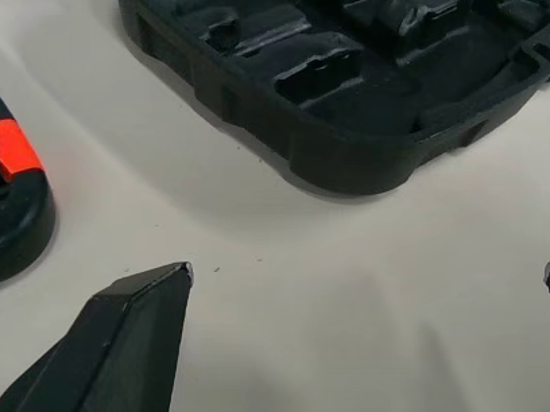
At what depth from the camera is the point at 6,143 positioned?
5.84 inches

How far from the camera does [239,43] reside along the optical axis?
183 mm

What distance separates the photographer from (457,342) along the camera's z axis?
0.140 m

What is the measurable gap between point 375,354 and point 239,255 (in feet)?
0.151

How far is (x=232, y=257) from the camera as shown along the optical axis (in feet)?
0.485

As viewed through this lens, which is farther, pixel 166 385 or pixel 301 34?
pixel 301 34

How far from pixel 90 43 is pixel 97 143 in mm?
47

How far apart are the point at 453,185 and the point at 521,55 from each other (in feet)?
0.208

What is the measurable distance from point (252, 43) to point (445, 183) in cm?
8.0

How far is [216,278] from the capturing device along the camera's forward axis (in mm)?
143

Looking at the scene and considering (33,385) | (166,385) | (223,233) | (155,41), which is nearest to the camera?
(33,385)

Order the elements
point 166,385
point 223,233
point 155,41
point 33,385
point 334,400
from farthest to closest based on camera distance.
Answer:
point 155,41
point 223,233
point 334,400
point 166,385
point 33,385

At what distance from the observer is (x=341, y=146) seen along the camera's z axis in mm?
151

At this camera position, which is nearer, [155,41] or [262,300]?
[262,300]

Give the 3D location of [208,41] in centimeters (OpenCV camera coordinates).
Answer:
(-2.1, -5.3, 17.8)

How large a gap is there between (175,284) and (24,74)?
4.68 inches

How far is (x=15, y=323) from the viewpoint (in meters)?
0.130

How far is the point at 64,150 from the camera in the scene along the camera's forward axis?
164mm

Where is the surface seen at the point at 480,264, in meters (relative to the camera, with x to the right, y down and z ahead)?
(0.064, 0.018, 0.158)

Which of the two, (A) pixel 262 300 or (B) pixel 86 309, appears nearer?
(B) pixel 86 309

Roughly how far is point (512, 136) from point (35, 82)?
169 millimetres

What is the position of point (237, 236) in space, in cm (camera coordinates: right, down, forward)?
(-1.0, 0.9, 15.3)

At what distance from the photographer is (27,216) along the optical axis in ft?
0.450
